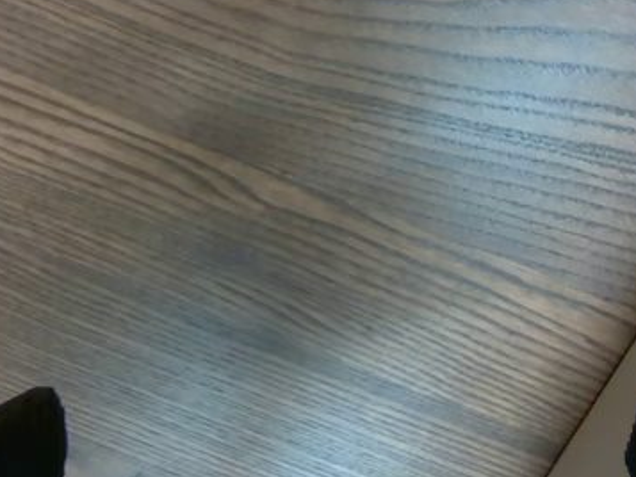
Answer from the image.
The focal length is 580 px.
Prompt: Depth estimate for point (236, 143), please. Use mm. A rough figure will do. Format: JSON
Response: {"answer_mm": 252}

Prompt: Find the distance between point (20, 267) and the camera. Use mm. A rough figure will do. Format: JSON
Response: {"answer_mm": 274}

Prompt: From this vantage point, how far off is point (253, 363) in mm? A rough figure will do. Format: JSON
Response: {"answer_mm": 275}

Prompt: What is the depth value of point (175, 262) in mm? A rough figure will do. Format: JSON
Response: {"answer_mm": 267}

